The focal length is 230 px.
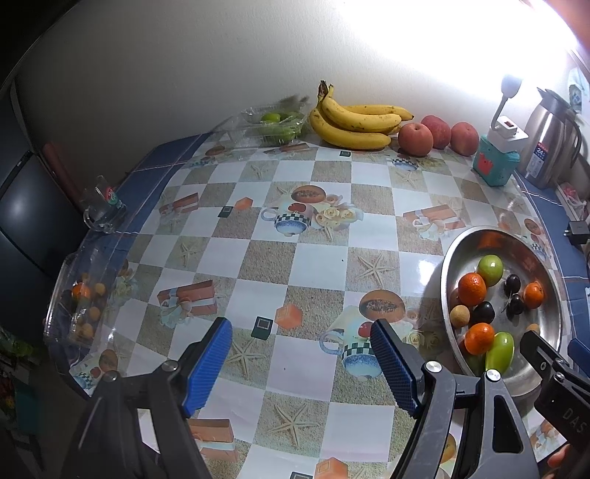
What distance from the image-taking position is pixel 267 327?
0.243 meters

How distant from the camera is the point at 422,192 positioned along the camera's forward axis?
324 mm

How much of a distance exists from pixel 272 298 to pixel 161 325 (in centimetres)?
16.2

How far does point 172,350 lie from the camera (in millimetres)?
237

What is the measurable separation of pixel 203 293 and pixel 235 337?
0.077m

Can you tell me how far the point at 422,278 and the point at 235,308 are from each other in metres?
0.231

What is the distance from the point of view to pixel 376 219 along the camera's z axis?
0.307 metres

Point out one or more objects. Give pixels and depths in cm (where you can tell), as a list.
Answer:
- bowl [457,247]: 23.3 cm
- clear plastic tray [79,306]
- glass mug [101,210]

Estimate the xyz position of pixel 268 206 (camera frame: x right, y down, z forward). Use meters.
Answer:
(-0.048, -0.083, 0.347)

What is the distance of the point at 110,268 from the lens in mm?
327

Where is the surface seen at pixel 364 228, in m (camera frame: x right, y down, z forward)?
(0.090, -0.042, 0.300)

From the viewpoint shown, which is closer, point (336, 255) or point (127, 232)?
point (336, 255)

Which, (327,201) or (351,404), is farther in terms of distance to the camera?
(327,201)

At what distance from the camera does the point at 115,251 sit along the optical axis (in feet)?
1.144

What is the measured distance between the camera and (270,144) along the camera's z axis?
453mm

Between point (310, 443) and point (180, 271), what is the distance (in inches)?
11.04

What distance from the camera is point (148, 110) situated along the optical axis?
500 millimetres

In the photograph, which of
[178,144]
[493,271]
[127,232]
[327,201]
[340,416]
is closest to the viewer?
[340,416]
